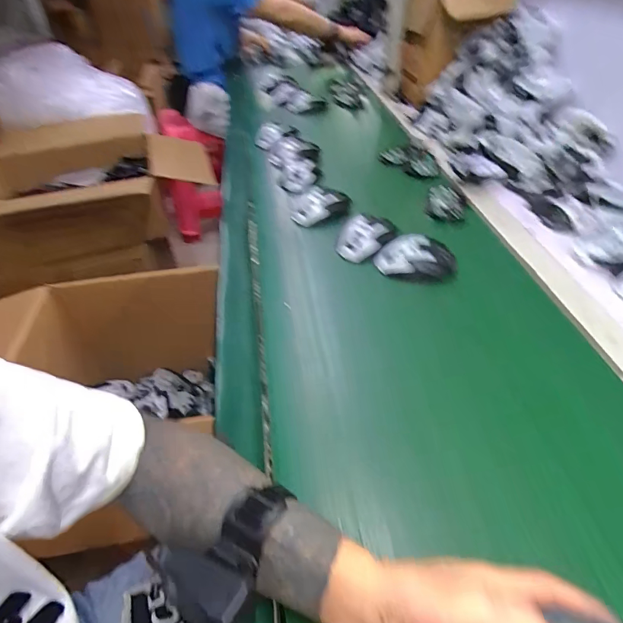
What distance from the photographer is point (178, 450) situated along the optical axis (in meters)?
0.33

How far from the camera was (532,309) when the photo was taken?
1.820 feet

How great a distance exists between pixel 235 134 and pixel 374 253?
677mm

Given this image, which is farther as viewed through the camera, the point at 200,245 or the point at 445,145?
the point at 200,245

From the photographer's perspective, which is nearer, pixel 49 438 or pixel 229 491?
pixel 49 438

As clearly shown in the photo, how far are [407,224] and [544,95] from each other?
44.9cm

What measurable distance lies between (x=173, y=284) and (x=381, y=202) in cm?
47.7

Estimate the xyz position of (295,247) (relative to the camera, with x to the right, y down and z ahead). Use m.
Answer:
(-0.026, -0.108, 0.679)

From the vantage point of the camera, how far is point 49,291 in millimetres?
794

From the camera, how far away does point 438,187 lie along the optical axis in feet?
2.61

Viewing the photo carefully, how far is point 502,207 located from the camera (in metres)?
0.74

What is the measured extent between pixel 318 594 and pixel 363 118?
1165mm

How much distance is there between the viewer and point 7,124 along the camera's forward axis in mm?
1387

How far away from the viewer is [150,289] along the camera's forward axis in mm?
815

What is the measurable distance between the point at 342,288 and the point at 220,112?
1.33 metres

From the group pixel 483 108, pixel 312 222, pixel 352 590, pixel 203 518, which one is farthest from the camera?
pixel 483 108

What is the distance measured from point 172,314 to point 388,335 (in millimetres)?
471

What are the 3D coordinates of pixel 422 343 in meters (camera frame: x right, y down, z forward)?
(0.161, 0.047, 0.585)

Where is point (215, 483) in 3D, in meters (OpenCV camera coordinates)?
(-0.073, 0.131, 0.308)

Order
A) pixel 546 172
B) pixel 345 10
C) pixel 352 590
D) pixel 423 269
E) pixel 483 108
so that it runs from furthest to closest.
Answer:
1. pixel 345 10
2. pixel 483 108
3. pixel 546 172
4. pixel 423 269
5. pixel 352 590

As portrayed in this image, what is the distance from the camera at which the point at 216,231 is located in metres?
1.98

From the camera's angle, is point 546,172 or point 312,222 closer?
point 312,222

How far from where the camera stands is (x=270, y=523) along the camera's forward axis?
0.28 m
